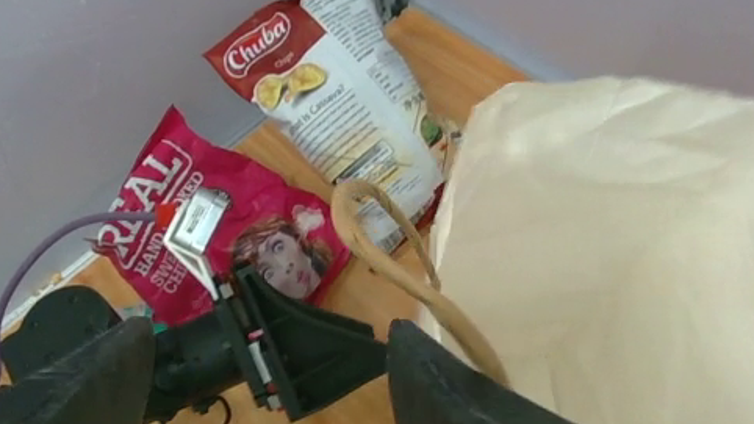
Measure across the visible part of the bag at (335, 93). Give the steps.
Physical size ≈ 25.1 cm
Endpoints: (275, 1), (419, 221)
Apparent size = sqrt((419 - 275)^2 + (221 - 1)^2) = 263 px
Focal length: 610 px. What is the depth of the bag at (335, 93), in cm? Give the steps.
Depth = focal length * physical size / apparent size = 610 * 25.1 / 263 = 58.2 cm
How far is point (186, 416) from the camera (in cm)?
56.5
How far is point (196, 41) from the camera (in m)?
0.653
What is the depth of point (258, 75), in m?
0.568
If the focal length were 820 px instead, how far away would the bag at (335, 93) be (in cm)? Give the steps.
Depth = focal length * physical size / apparent size = 820 * 25.1 / 263 = 78.3 cm
